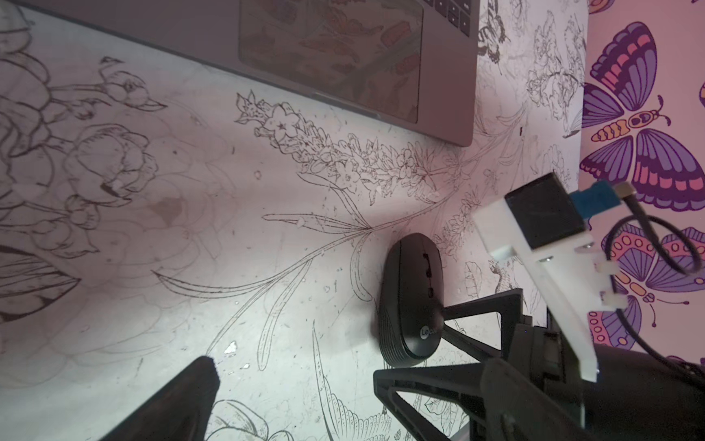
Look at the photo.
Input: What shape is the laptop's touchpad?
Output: The touchpad is rectangular.
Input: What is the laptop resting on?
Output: The laptop is on a white surface with a floral line-drawing pattern.
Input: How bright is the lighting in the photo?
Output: Somewhat dim, with darker corners.
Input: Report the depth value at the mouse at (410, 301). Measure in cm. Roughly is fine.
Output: Approximately 20 centimetres.
